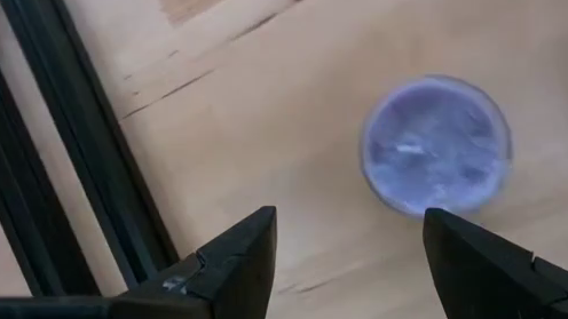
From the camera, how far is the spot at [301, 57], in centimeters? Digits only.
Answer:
19.8
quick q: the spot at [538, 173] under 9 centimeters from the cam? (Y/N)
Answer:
N
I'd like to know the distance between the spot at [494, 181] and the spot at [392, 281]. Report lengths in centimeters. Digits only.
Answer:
7.9
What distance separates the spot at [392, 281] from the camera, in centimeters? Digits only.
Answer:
18.7
